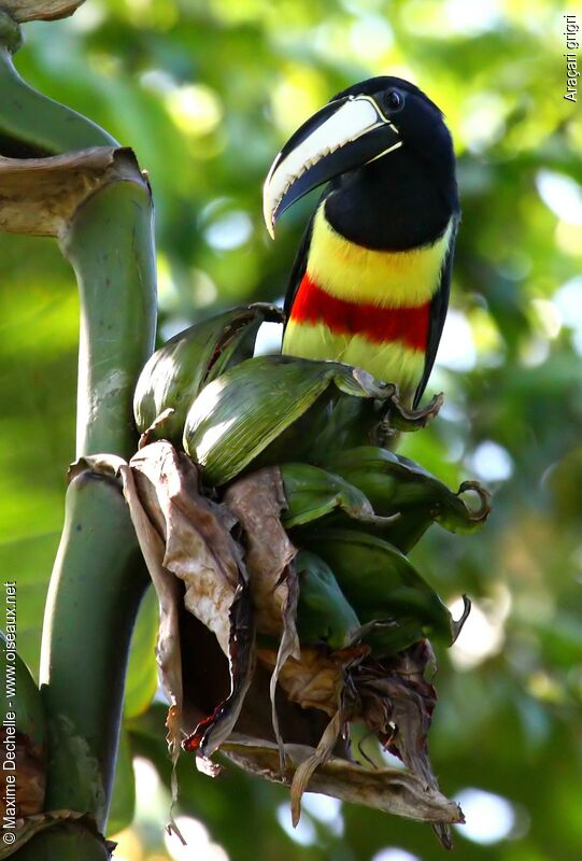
Compared to 3 in, is the toucan bird at pixel [370, 231] wider? Answer yes or no. Answer: Yes
Along the viewing direction, how far away is the toucan bird at pixel [370, 231]? [inches] Answer: 42.6
